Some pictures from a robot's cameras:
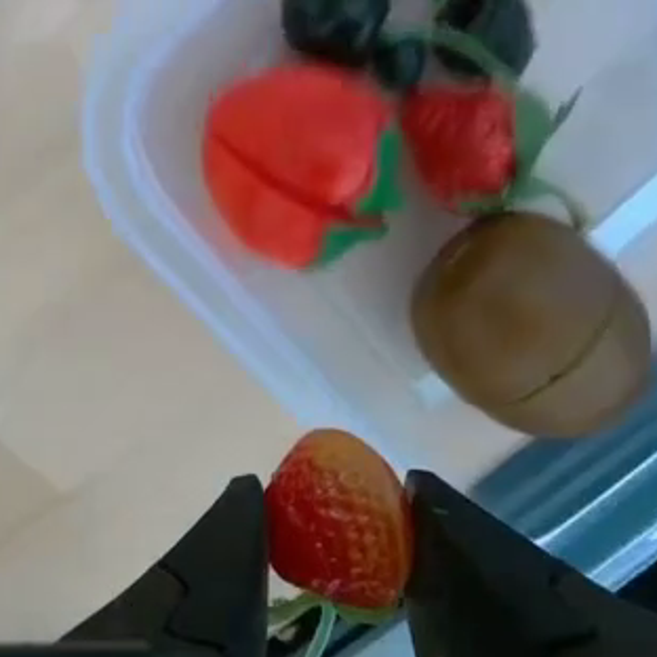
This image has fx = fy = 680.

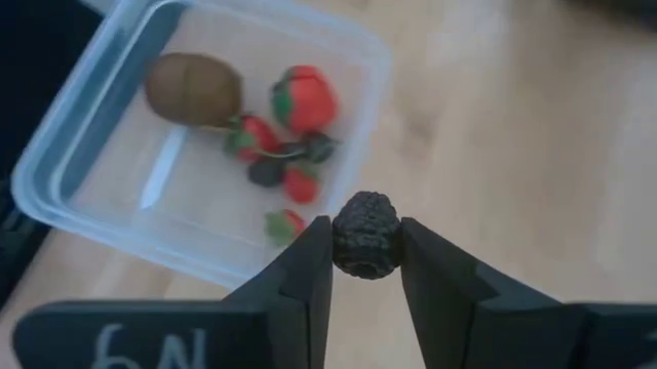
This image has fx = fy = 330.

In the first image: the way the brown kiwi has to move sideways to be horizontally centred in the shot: left.
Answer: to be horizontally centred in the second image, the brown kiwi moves right.
